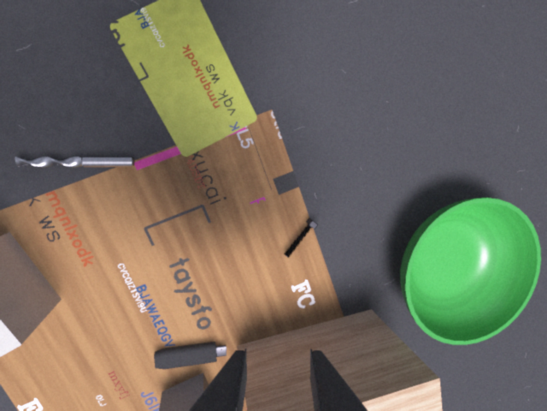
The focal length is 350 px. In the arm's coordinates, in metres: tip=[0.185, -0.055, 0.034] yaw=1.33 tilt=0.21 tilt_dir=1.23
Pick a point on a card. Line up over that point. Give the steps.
Card: pixel (185, 72)
Where the gripper would land: (248, 276)
Error right in the picture ~ -0.036 m
Error up in the picture ~ 0.135 m
Picture right, in the arm's axes = (cos(yaw), sin(yaw)) = (cos(1.33), sin(1.33)) = (0.238, 0.971)
Picture up, in the arm's axes = (-sin(yaw), cos(yaw)) = (-0.971, 0.238)
Move = error right * picture right + error up * picture up = -0.036 * (0.238, 0.971) + 0.135 * (-0.971, 0.238) = (-0.140, -0.003) m
Goal = tip + move = (0.185, -0.055) + (-0.140, -0.003) = (0.045, -0.058) m
Length of the move = sqrt((-0.140)**2 + (-0.003)**2) = 0.140 m
Lined up before the move (within 0.02 m)? 0.140 >= 0.02, so no
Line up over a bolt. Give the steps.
Bolt: pixel (301, 237)
Where the gripper would land: (248, 276)
Error right in the picture ~ 0.036 m
Error up in the picture ~ 0.027 m
Picture right, in the arm's axes = (cos(yaw), sin(yaw)) = (cos(1.33), sin(1.33)) = (0.238, 0.971)
Picture up, in the arm's axes = (-sin(yaw), cos(yaw)) = (-0.971, 0.238)
Move = error right * picture right + error up * picture up = 0.036 * (0.238, 0.971) + 0.027 * (-0.971, 0.238) = (-0.018, 0.041) m
Goal = tip + move = (0.185, -0.055) + (-0.018, 0.041) = (0.167, -0.014) m
Length of the move = sqrt((-0.018)**2 + 0.041**2) = 0.045 m
Lined up before the move (within 0.02 m)? 0.045 >= 0.02, so no
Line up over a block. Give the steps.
Block: pixel (355, 358)
Where the gripper would land: (248, 276)
Error right in the picture ~ 0.060 m
Error up in the picture ~ -0.041 m
Picture right, in the arm's axes = (cos(yaw), sin(yaw)) = (cos(1.33), sin(1.33)) = (0.238, 0.971)
Picture up, in the arm's axes = (-sin(yaw), cos(yaw)) = (-0.971, 0.238)
Move = error right * picture right + error up * picture up = 0.060 * (0.238, 0.971) + (-0.041) * (-0.971, 0.238) = (0.054, 0.049) m
Goal = tip + move = (0.185, -0.055) + (0.054, 0.049) = (0.239, -0.006) m
Length of the move = sqrt(0.054**2 + 0.049**2) = 0.073 m
Lined up before the move (within 0.02 m)? 0.073 >= 0.02, so no
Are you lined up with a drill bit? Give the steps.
Drill bit: pixel (79, 161)
Where the gripper would land: (248, 276)
Error right in the picture ~ -0.100 m
Error up in the picture ~ 0.083 m
Picture right, in the arm's axes = (cos(yaw), sin(yaw)) = (cos(1.33), sin(1.33)) = (0.238, 0.971)
Picture up, in the arm's axes = (-sin(yaw), cos(yaw)) = (-0.971, 0.238)
Move = error right * picture right + error up * picture up = -0.100 * (0.238, 0.971) + 0.083 * (-0.971, 0.238) = (-0.104, -0.077) m
Goal = tip + move = (0.185, -0.055) + (-0.104, -0.077) = (0.081, -0.132) m
Length of the move = sqrt((-0.104)**2 + (-0.077)**2) = 0.129 m
Lined up (within 0.02 m)? 0.129 >= 0.02, so no
